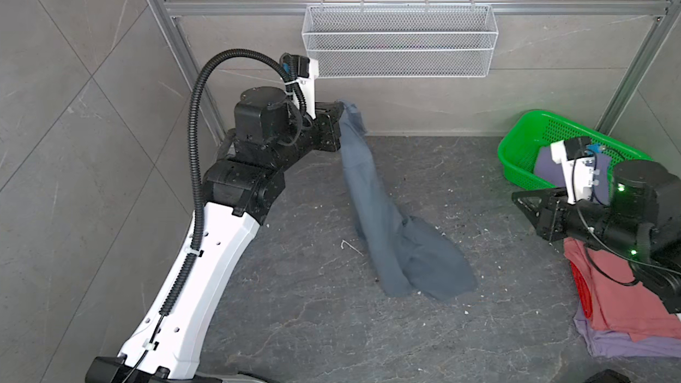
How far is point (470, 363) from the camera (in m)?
0.82
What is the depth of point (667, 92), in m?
0.98
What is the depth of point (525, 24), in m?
0.98
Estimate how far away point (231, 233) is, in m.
0.45
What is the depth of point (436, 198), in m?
1.10
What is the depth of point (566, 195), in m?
0.55
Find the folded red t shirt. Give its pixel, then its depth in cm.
(580, 279), 88.8 cm
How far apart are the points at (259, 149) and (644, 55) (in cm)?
100.4
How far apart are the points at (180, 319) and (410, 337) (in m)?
0.55
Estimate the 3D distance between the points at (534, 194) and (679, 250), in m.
0.20
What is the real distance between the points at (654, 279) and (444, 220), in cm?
62.4
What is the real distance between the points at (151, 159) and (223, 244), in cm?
61.5
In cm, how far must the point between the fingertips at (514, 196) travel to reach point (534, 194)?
5.6
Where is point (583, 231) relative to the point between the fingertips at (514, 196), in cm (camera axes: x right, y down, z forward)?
5.7, 4.0, -11.6
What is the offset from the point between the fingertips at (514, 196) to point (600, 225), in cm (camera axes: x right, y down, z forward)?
7.6, 3.0, -12.3
